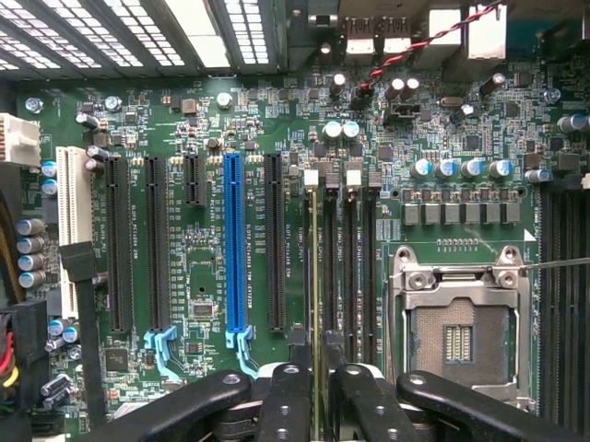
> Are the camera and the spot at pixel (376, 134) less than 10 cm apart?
No.
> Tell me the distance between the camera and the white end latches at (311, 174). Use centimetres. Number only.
17.1
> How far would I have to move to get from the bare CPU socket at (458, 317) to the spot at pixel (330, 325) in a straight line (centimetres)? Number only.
6.7
